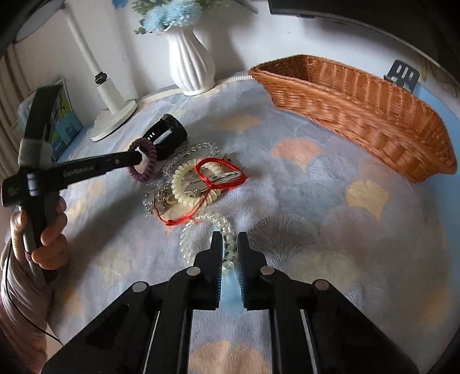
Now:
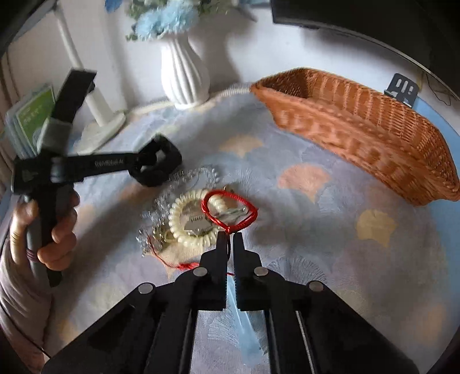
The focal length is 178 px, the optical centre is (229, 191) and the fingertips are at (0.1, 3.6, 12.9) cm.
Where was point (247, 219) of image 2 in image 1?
[239, 180]
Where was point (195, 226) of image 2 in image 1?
[194, 188]
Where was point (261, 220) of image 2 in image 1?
[253, 184]
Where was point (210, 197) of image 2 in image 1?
[207, 163]
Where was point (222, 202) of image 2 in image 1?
[219, 168]
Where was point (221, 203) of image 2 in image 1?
[218, 169]
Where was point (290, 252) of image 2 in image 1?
[278, 212]
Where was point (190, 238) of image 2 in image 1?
[189, 198]
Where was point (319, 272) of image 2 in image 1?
[306, 232]
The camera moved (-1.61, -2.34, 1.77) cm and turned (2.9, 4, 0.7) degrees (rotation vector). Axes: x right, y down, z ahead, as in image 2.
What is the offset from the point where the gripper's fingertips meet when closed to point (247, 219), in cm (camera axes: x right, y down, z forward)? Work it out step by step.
Same point in image 1: (239, 180)
Lens distortion: small
With the camera's turn undone = (239, 180) rotated by (-2.9, -4, -0.7) degrees = (226, 189)
Parallax in y = 189 - 219 = -30 px
Pixels from centre = 189 - 191 = -2 px
Depth = (focal length * move down - pixels from centre * move ahead) / parallax = (178 * (-2.34) - (-2) * 1.77) / (-30) = (-416.52 - (-3.54)) / (-30) = -412.98 / (-30) = 13.8 cm
Right of the camera = (x - centre x) * depth / focal length = (247 - 229) * 13.8 / 178 = 1.4 cm
Down from the camera = (y - centre y) * depth / focal length = (219 - 191) * 13.8 / 178 = 2.2 cm
Offset = (right, down, depth) - fingertips = (1.4, 2.2, 13.8) - (0.1, 3.6, 12.9) = (1.3, -1.4, 0.9) cm
Between the fingers? maybe
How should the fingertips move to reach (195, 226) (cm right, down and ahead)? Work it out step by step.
Same point in image 1: (194, 188)
Lens distortion: small
With the camera's turn undone = (194, 188) rotated by (-2.9, -4, -0.7) degrees = (181, 198)
Parallax in y = 198 - 226 = -28 px
Pixels from centre = 198 - 191 = 7 px
Depth = (focal length * move down - pixels from centre * move ahead) / parallax = (178 * (-2.34) - 7 * 1.77) / (-28) = (-416.52 - 12.39) / (-28) = -428.91 / (-28) = 15.3 cm
Right of the camera = (x - centre x) * depth / focal length = (195 - 229) * 15.3 / 178 = -2.9 cm
Down from the camera = (y - centre y) * depth / focal length = (226 - 191) * 15.3 / 178 = 3.0 cm
Offset = (right, down, depth) - fingertips = (-2.9, 3.0, 15.3) - (0.1, 3.6, 12.9) = (-3.0, -0.6, 2.4) cm
Between the fingers? no
